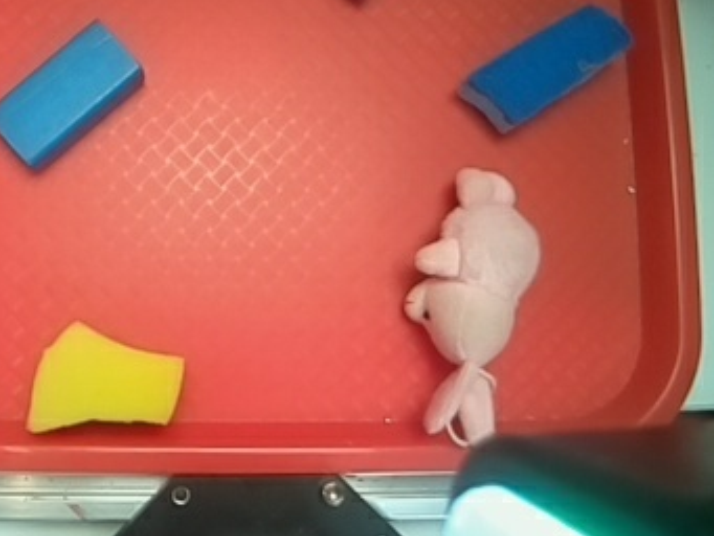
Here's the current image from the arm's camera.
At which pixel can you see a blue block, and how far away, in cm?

(63, 95), 26.9 centimeters

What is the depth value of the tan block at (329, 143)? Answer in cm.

I'd need a view that shows the tan block, and this one doesn't.

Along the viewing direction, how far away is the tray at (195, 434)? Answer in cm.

Measured from the camera, the tray at (195, 434) is 26.9 centimeters away.

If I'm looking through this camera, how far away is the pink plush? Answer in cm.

From where the picture was taken, the pink plush is about 27.8 centimeters away.

